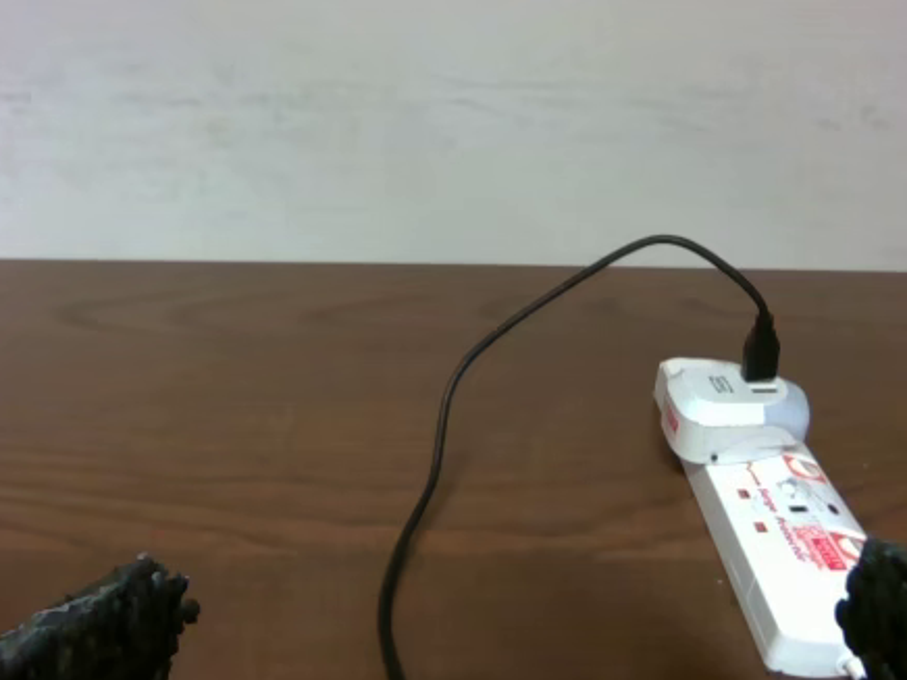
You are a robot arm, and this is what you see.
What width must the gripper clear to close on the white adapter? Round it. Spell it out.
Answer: six centimetres
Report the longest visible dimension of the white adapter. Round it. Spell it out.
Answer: fifteen centimetres
